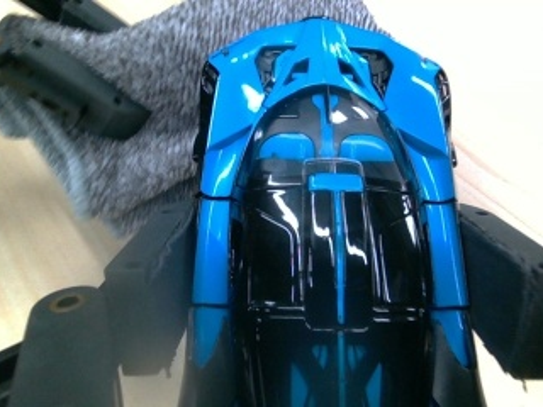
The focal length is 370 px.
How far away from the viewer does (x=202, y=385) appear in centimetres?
7.0

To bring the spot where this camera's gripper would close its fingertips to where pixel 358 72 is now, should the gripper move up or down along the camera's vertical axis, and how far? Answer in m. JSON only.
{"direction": "up", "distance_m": 0.037}

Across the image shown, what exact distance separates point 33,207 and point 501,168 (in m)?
0.253

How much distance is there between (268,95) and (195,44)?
0.052m

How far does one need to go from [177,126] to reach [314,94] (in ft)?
0.202

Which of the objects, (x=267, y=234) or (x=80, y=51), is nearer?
(x=267, y=234)

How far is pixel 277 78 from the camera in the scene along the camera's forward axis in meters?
0.087

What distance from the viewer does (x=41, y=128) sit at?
0.422ft

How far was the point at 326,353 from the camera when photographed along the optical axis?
0.234 feet

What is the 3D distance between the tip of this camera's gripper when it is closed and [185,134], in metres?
0.055

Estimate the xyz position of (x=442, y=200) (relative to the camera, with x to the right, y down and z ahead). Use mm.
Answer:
(36, -1, 76)

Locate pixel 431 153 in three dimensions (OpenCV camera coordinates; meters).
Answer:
(0.035, -0.011, 0.079)

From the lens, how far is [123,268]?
0.062 metres

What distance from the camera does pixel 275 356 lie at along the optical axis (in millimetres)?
73

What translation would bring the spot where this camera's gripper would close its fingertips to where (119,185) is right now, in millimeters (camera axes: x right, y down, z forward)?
(-66, -13, 19)

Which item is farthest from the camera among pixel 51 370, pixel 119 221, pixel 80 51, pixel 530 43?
pixel 530 43

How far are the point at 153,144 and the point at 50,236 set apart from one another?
103 mm

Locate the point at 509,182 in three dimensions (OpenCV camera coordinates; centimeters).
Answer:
(12.7, -1.1, 19.0)

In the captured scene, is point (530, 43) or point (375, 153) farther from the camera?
point (530, 43)

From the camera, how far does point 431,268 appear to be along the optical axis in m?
0.075

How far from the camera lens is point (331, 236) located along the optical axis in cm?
7.2

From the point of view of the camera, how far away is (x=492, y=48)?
0.232 meters

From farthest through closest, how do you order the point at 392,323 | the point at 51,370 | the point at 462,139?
1. the point at 462,139
2. the point at 392,323
3. the point at 51,370

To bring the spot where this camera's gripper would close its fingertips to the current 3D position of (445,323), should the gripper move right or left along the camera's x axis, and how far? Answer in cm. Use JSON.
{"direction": "right", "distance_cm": 2.2}

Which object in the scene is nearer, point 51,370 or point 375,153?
point 51,370

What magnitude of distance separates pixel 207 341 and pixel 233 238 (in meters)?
0.021

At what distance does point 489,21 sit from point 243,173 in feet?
0.834
